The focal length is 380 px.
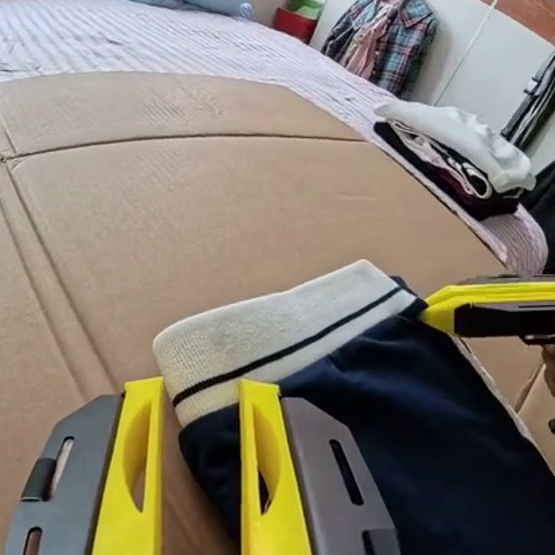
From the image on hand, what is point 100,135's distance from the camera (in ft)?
1.618

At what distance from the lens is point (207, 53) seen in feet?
3.821

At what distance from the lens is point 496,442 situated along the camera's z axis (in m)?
0.330

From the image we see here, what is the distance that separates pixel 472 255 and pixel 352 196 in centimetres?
27.2

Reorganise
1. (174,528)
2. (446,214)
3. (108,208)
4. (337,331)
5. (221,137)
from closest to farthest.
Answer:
(174,528) < (337,331) < (108,208) < (221,137) < (446,214)

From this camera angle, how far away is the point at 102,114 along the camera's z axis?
54.1 centimetres

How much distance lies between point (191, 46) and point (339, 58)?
5.102 ft

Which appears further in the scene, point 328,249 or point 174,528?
point 328,249

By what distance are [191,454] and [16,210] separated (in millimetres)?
310

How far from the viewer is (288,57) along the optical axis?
1.537 meters

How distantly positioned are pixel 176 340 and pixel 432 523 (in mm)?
240

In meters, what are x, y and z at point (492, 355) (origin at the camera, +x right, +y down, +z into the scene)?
(0.310, 0.090, 0.499)

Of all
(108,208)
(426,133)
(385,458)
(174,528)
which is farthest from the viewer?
(426,133)

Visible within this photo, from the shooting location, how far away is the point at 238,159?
575 millimetres

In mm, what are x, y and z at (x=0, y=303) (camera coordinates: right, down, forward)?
(-221, 9, 254)

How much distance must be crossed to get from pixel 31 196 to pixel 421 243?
0.565 meters

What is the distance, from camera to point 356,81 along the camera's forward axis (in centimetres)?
164.4

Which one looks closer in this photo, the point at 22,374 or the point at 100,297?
the point at 22,374

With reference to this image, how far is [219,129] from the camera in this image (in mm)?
632

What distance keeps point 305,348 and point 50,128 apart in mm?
470

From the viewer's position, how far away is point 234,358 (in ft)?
0.789

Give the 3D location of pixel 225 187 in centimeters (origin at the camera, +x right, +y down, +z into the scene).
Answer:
(-6.4, -11.9, 49.7)

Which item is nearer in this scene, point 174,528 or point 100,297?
point 174,528
